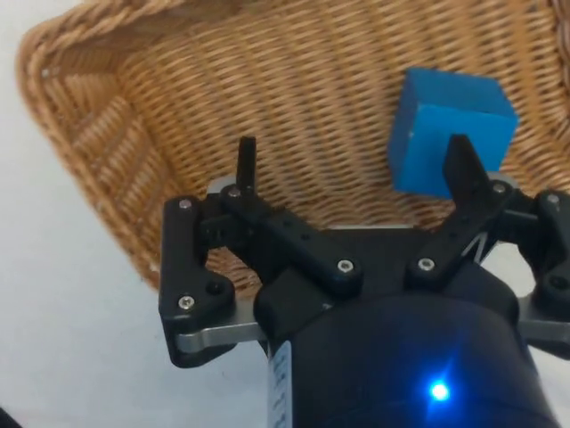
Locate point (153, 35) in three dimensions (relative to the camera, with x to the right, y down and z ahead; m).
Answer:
(-0.071, -0.100, 0.290)

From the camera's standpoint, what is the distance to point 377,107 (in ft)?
1.038

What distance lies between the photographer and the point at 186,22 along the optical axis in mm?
286

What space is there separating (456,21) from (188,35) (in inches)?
5.70

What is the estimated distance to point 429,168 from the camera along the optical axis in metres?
0.276

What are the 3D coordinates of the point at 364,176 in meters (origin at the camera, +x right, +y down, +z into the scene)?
(0.050, -0.030, 0.344)

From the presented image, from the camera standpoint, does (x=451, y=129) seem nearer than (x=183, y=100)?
Yes

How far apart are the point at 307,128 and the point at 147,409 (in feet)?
1.114

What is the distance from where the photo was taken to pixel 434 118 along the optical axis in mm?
261

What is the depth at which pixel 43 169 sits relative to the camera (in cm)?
37.5

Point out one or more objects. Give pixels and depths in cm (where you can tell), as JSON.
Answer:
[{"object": "basket", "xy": [134, 117], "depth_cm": 32.9}, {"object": "blue cube", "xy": [450, 129]}]

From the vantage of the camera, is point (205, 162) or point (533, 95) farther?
point (205, 162)

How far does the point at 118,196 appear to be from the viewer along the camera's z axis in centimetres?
31.5

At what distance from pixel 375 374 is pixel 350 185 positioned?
0.821 feet

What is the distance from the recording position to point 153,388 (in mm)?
504

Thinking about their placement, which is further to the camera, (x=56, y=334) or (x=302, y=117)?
(x=56, y=334)

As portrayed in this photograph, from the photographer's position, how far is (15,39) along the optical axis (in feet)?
1.059

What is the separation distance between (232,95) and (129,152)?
70mm
